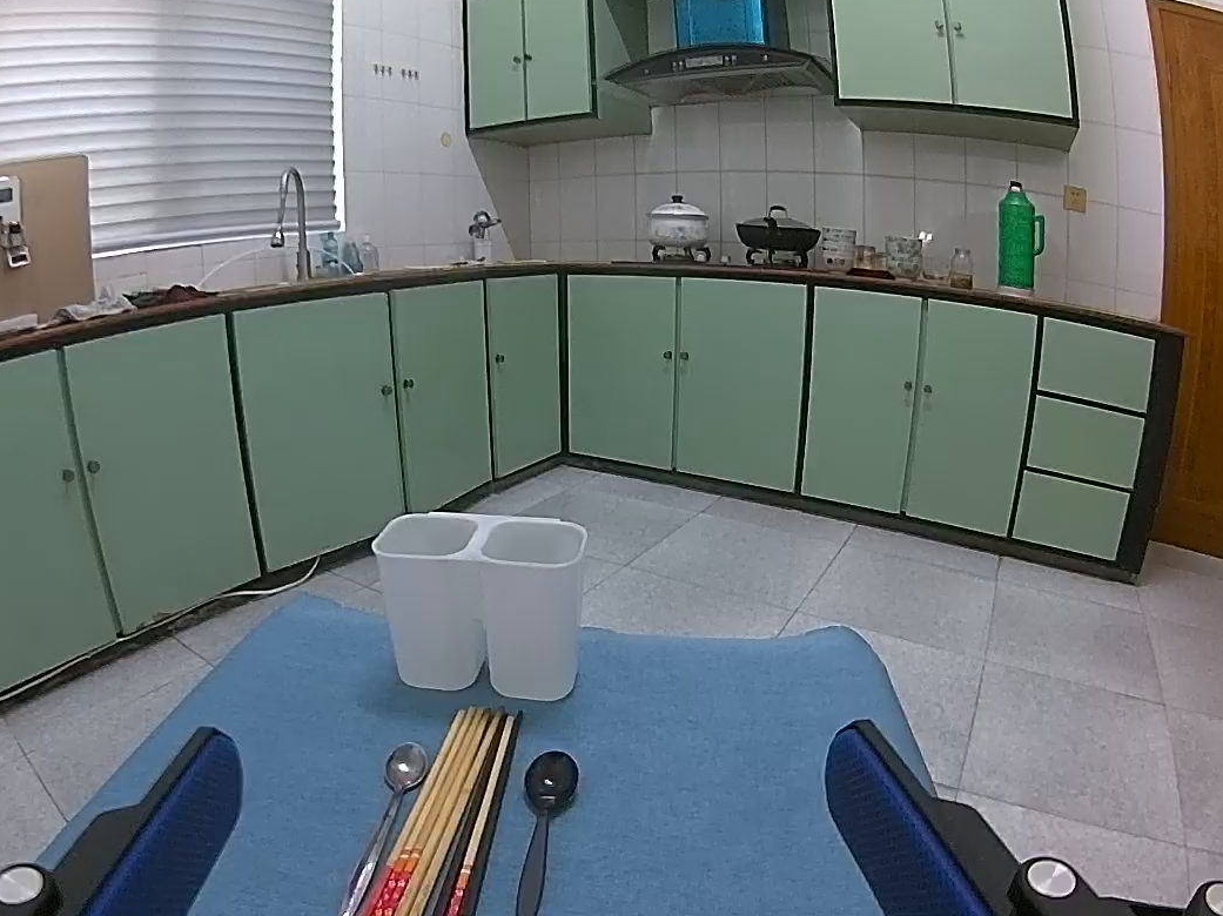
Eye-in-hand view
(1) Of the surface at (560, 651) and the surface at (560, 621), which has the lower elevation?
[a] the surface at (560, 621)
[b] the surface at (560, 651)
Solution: [b]
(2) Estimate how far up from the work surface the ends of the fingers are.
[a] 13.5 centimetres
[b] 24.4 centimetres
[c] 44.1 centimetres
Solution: [b]
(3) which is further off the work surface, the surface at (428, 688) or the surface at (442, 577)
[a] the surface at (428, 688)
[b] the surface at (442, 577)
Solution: [b]
